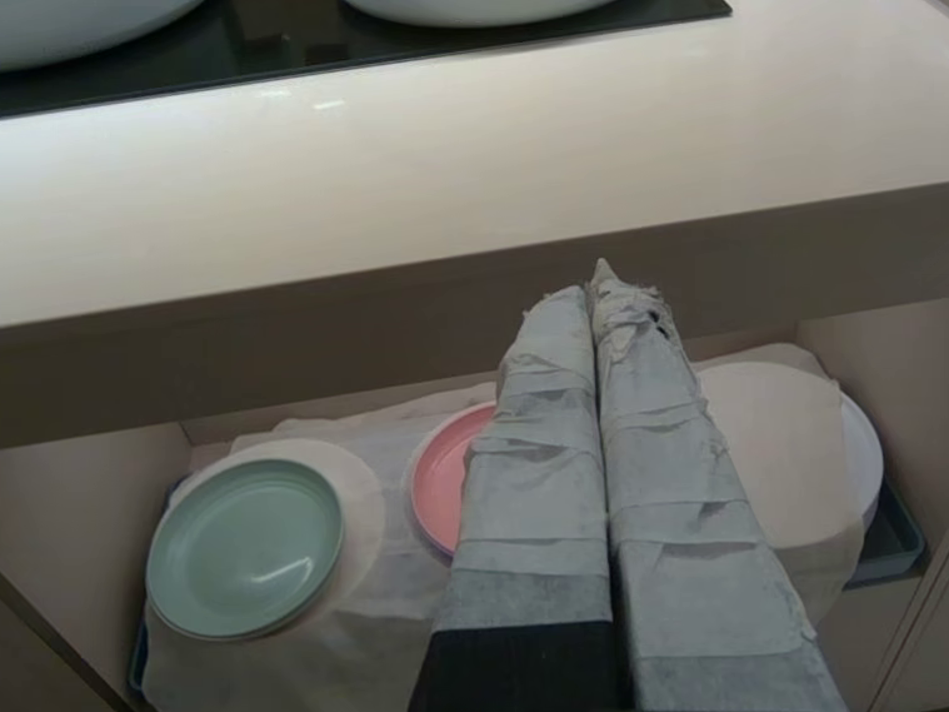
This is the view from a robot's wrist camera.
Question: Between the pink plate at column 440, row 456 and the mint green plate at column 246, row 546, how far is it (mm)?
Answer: Just about 209 millimetres.

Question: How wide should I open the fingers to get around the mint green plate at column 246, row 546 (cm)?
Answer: 18.6 centimetres wide.

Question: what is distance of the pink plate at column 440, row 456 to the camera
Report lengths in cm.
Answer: I'd say 84.0 centimetres.

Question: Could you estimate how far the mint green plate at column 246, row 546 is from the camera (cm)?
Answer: Around 78.5 centimetres.

